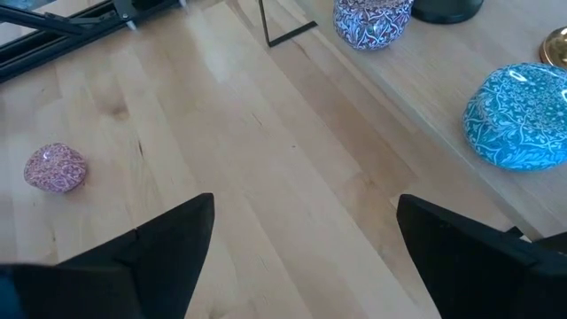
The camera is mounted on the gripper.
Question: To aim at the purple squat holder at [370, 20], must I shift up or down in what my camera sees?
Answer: Up

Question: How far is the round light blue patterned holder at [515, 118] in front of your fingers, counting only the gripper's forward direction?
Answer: About 6.0 cm

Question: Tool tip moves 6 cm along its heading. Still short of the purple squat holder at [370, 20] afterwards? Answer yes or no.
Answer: Yes

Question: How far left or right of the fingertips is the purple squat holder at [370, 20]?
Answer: Right by 5.6 cm

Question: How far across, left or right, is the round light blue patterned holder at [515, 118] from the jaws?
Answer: Right by 11.8 cm

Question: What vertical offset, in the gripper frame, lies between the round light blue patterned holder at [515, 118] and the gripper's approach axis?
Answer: Up by 2.1 cm

